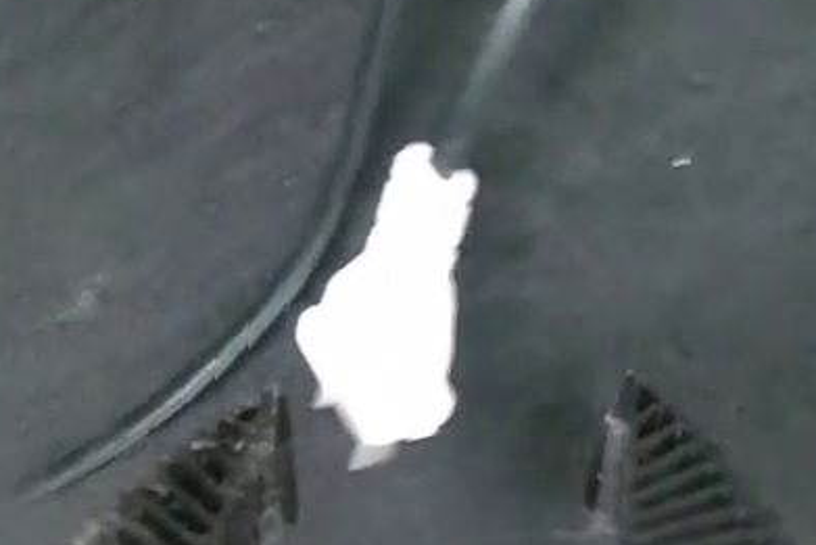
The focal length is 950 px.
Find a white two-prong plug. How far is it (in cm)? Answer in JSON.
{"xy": [387, 318], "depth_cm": 13.8}
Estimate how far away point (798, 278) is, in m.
0.137
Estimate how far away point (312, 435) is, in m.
0.153
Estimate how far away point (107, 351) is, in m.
0.147
